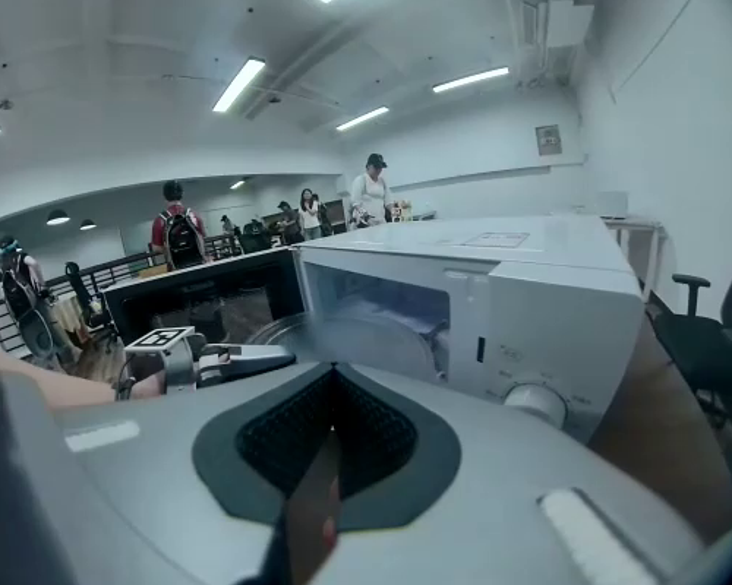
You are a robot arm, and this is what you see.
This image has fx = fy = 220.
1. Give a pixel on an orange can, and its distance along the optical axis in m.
Orange can not found
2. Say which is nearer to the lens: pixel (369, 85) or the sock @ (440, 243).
Can't see any sock
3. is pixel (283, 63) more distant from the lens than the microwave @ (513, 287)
Yes
